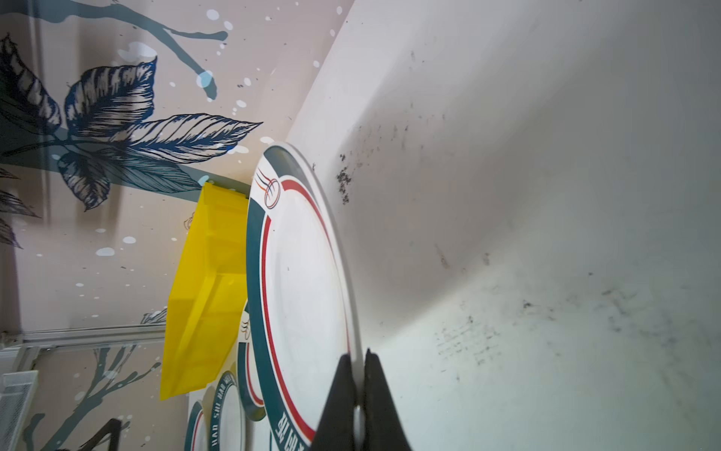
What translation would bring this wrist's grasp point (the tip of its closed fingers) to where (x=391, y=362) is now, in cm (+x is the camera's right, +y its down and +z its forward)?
(2.8, 6.2, 12.3)

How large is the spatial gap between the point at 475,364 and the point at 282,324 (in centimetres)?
13.6

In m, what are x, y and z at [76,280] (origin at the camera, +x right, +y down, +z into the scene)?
(-0.674, 0.131, 0.600)

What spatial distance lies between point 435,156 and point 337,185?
14.3 cm

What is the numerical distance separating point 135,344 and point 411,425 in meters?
0.970

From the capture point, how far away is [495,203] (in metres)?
0.174

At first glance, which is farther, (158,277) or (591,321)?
(158,277)

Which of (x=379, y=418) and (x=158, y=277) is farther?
(x=158, y=277)

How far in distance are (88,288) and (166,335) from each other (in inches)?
9.63

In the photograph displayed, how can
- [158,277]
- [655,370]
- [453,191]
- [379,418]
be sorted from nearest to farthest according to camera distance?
[379,418] < [655,370] < [453,191] < [158,277]

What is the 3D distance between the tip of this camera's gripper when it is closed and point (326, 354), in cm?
4.6

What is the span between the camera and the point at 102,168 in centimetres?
44.8

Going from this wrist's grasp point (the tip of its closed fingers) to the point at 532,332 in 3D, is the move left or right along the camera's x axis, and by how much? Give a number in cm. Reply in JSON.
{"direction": "right", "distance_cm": 10.1}

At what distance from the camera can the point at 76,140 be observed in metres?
0.407

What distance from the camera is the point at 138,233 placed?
0.565 meters

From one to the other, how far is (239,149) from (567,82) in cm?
50.3

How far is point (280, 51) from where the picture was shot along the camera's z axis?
0.404m

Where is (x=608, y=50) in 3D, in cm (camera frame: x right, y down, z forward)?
(13.9, -9.0, 14.0)

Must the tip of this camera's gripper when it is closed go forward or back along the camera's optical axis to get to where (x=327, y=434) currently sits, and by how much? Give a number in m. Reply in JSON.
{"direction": "back", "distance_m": 0.034}

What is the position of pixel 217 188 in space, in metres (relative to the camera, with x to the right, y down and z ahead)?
(-0.292, -0.063, 0.519)

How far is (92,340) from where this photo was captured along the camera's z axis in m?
0.722

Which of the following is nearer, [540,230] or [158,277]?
[540,230]

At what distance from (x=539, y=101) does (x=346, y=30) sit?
1.033 ft

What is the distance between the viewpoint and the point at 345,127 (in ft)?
1.087

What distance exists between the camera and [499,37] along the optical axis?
0.624 ft

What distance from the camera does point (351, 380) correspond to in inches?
3.05

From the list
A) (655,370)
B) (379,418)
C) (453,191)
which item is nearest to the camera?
(379,418)
